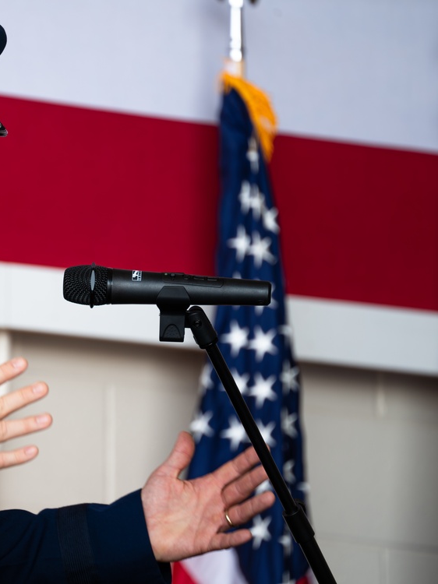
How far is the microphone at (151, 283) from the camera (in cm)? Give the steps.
Opposite edges: (63, 285), (271, 285)
Actual size across the line of sight ~ 26.6 cm
Size in pixels = 271 - 63 = 208 px
Focal length ~ 3030 px
Distance from the camera = focal length * actual size / size in pixels = 3030 * 26.6 / 208 = 387.5 cm
